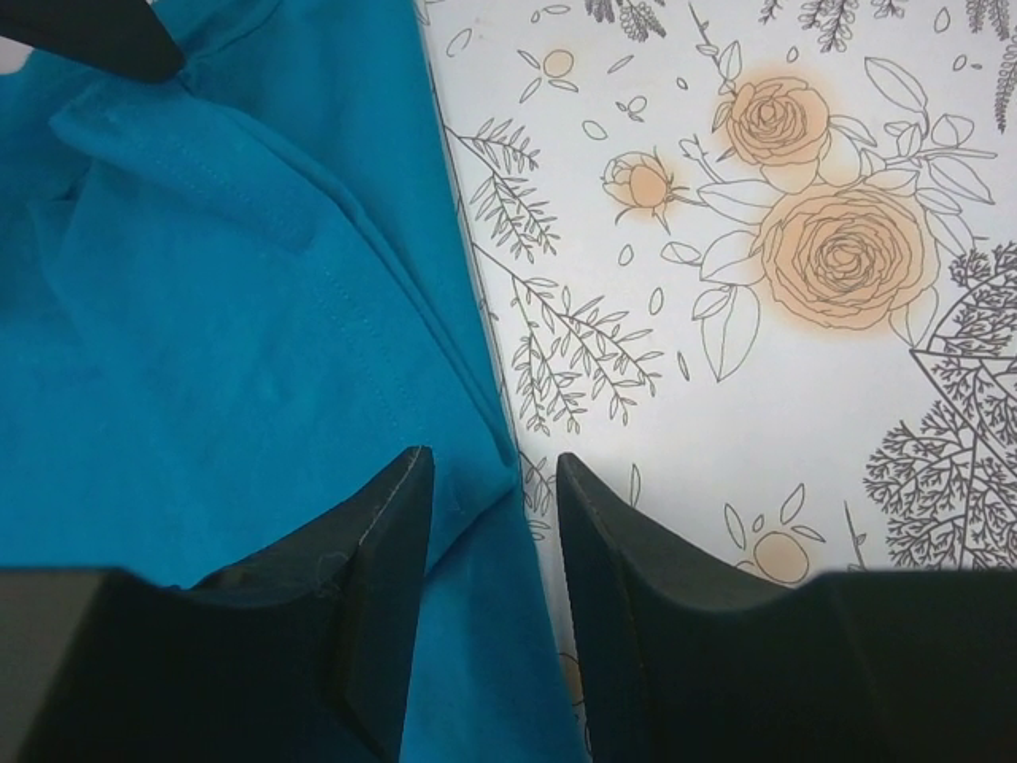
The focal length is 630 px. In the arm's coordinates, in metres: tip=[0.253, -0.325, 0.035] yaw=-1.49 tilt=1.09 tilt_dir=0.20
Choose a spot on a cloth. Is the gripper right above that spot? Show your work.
Cloth: pixel (239, 309)
Going straight down, the gripper lands at: (499, 465)
Error right in the image ≈ -0.079 m
Error up in the image ≈ 0.048 m
Image right, in the arm's axes = (cos(yaw), sin(yaw)) = (cos(-1.49), sin(-1.49)) = (0.081, -0.997)
Image up, in the arm's axes = (-sin(yaw), cos(yaw)) = (0.997, 0.081)
Move = error right × image right + error up × image up = -0.079 × (0.081, -0.997) + 0.048 × (0.997, 0.081) = (0.041, 0.083) m
Target = tip + move = (0.253, -0.325) + (0.041, 0.083) = (0.294, -0.242) m
Distance to move = √(0.041² + 0.083²) = 0.093 m
Lined up (within 0.02 m)? 0.093 ≥ 0.02, so no
